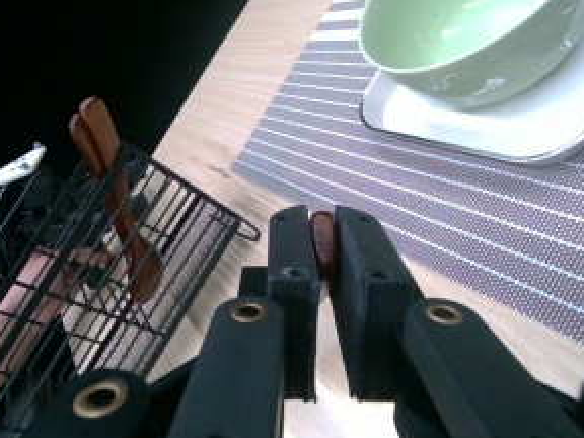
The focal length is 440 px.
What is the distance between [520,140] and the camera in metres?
0.238

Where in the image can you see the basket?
[78, 301]

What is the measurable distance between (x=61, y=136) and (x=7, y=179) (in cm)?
73.3

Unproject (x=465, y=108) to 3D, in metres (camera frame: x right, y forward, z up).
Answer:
(0.106, 0.271, 0.068)

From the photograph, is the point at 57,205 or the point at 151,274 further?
the point at 57,205

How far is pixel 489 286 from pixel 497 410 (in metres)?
0.185

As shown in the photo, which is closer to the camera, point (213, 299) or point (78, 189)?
point (213, 299)

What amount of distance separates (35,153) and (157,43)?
788 millimetres

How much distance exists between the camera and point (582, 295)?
0.632ft

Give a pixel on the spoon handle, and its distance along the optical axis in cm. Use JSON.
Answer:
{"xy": [323, 242], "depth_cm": 10.4}

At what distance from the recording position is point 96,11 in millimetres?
1009

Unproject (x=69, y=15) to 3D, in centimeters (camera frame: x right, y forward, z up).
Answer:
(-51.3, 98.2, 47.1)

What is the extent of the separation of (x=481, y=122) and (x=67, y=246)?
26.5cm

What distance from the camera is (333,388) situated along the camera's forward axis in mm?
254

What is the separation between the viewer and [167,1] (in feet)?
3.572

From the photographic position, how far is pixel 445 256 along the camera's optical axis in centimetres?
24.2

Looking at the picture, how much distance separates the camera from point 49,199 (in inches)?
17.28

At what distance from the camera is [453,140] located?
26.7 cm
